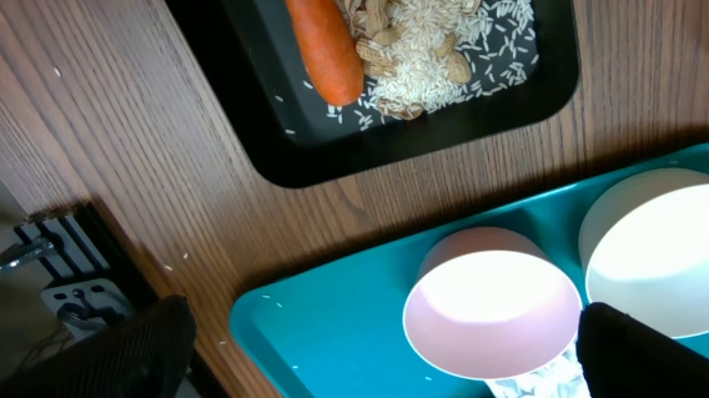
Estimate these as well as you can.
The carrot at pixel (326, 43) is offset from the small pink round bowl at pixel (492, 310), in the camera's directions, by 11.7 centimetres left, 17.9 centimetres up and 10.8 centimetres back.
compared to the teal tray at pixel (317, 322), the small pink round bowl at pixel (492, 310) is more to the right in this shot.
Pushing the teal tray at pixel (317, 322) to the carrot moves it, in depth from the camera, closer
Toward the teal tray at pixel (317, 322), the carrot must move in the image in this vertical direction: down.
